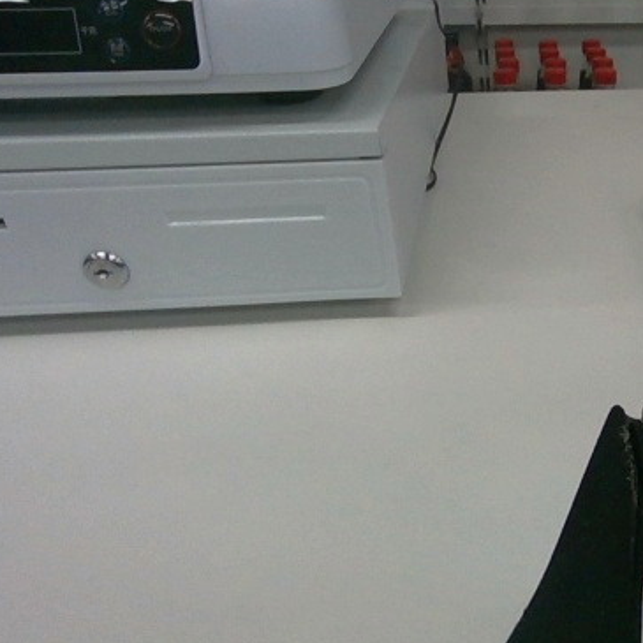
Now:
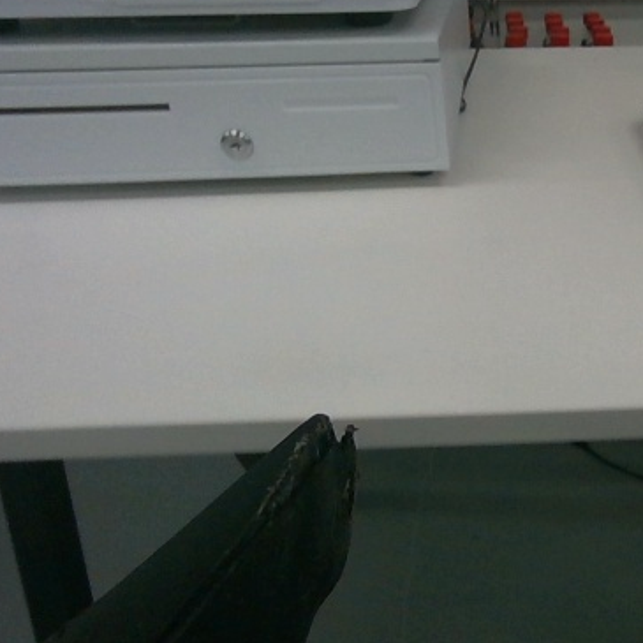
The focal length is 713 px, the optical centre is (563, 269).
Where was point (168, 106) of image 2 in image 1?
[3, 222]
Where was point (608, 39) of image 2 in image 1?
[611, 75]
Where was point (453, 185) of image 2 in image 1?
[410, 315]
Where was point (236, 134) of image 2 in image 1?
[105, 257]
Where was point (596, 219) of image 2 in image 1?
[602, 377]
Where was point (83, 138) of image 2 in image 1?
out of view
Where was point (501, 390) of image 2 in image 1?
out of view
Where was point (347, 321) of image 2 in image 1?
[217, 604]
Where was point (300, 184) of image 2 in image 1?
[202, 312]
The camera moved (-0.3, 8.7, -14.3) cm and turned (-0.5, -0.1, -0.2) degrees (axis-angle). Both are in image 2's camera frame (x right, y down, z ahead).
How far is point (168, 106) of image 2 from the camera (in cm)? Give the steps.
In image 1: (3, 222)
Lens distortion: small
With the camera's turn undone = (3, 222) rotated by (0.5, 0.1, 0.2) degrees = (5, 214)
Disparity in x = 5 − 168 = -163 px
Pixels from centre = 5 − 563 = -558 px
Depth = (focal length × move right − pixels from centre × move ahead) ÷ disparity = (713 × (-0.3) − (-558) × (-14.3)) ÷ (-163) = (-213.9 − 7979.4) ÷ (-163) = -8193.3 ÷ (-163) = 50.3 cm
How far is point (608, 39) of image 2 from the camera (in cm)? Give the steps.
In image 1: (611, 75)
Lens distortion: small
With the camera's turn undone = (611, 75) rotated by (0.5, 0.1, 0.2) degrees = (613, 68)
Disparity in y = 68 − 39 = 29 px
Pixels from centre = 68 − 269 = -201 px
Depth = (focal length × move down − pixels from centre × move ahead) ÷ disparity = (713 × 8.7 − (-201) × (-14.3)) ÷ 29 = (6203.1 − 2874.3) ÷ 29 = 3328.8 ÷ 29 = 114.8 cm
